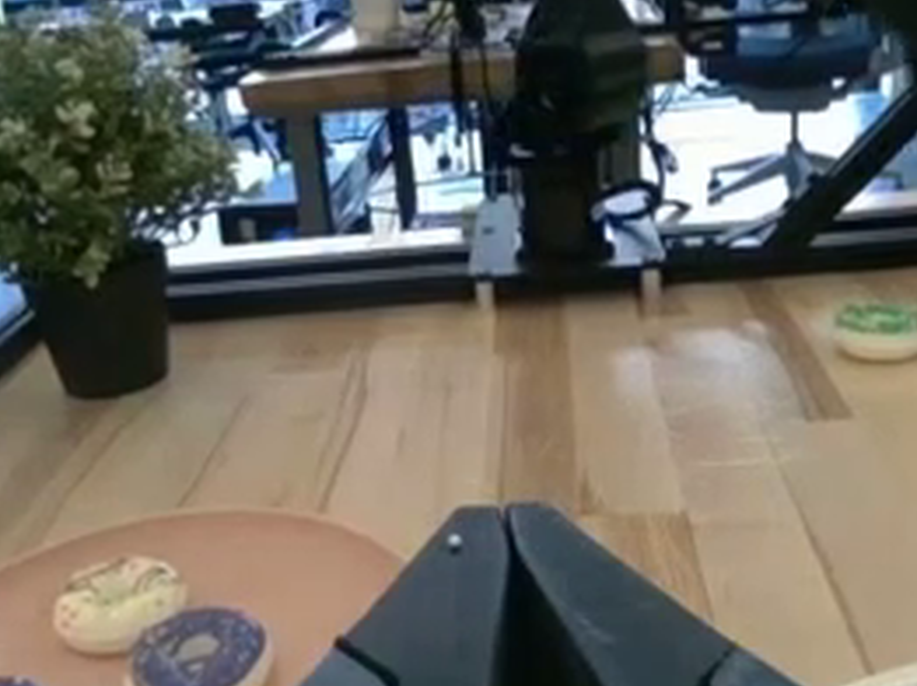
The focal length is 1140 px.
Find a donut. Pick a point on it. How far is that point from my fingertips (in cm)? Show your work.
Where the fingertips would meet: pixel (513, 564), depth ≈ 11.0 cm
Donut: pixel (201, 666), depth ≈ 39.9 cm
Forward = object depth - fingertip depth = 39.9 - 11.0 = 28.9 cm
Right of the fingertips ≈ -8.3 cm
Down from the fingertips ≈ 8.7 cm
Straight-line distance = √(forward² + right² + down²) = √(28.9² + (-8.3)² + 8.7²) = 31.3 cm
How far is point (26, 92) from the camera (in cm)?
59.7
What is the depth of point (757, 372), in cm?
61.1
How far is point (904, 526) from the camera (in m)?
0.453
